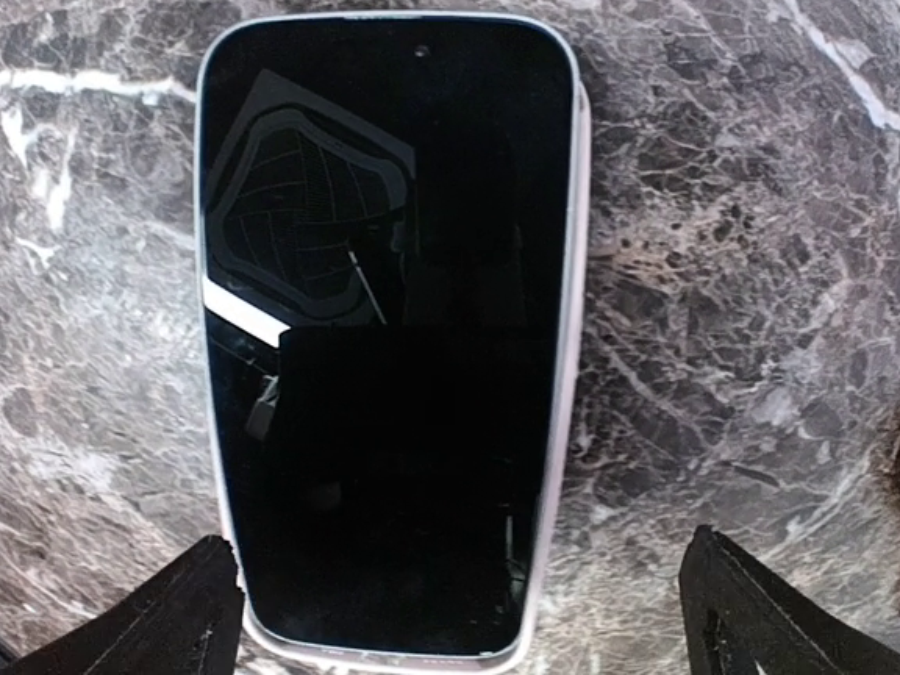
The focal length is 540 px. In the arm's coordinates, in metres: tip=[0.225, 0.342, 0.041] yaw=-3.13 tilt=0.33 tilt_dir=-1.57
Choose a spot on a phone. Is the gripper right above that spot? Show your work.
Phone: pixel (392, 160)
Going straight down, the gripper lands at: (462, 532)
Error right in the picture ≈ -0.013 m
Error up in the picture ≈ 0.076 m
Picture right, in the arm's axes = (cos(yaw), sin(yaw)) = (cos(-3.13), sin(-3.13)) = (-1.000, -0.012)
Picture up, in the arm's axes = (-sin(yaw), cos(yaw)) = (0.012, -1.000)
Move = error right · picture right + error up · picture up = -0.013 · (-1.000, -0.012) + 0.076 · (0.012, -1.000) = (0.014, -0.076) m
Target = tip + move = (0.225, 0.342) + (0.014, -0.076) = (0.239, 0.266) m
Length of the move = √(0.014² + (-0.076)²) = 0.077 m
Lined up (within 0.02 m)? 0.077 ≥ 0.02, so no
